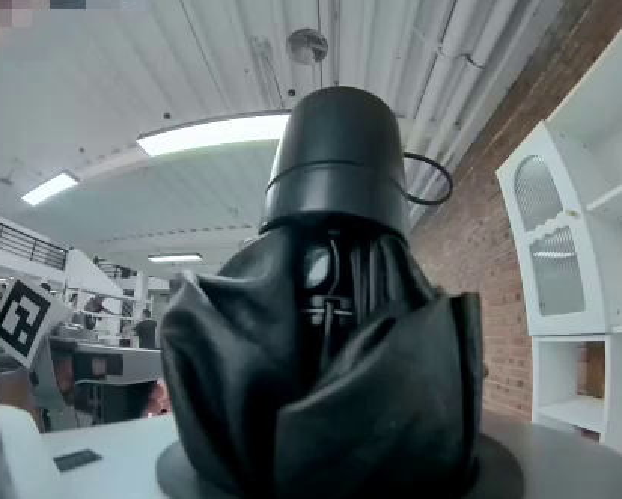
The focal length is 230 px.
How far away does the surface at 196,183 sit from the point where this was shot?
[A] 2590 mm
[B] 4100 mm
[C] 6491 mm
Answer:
A
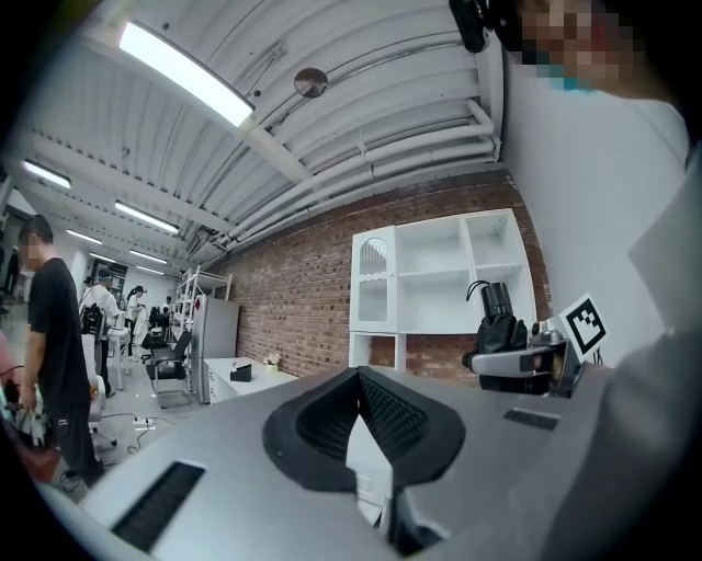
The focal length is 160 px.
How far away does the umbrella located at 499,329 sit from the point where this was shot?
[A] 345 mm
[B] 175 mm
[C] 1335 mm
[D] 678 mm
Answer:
B
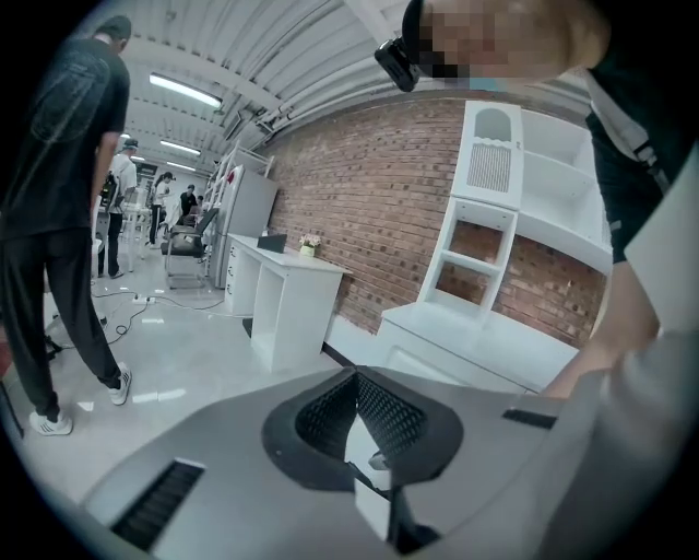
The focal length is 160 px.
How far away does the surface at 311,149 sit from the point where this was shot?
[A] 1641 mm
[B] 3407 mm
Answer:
A
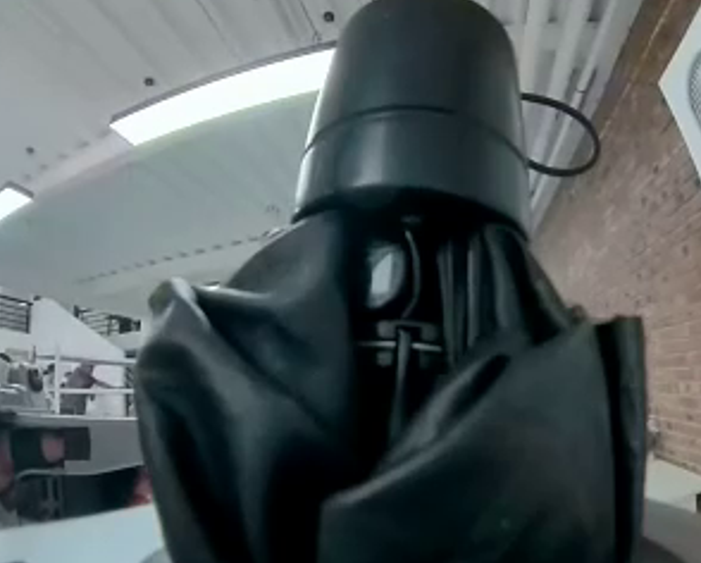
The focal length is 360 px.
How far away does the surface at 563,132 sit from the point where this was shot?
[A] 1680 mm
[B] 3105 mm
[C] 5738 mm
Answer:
A
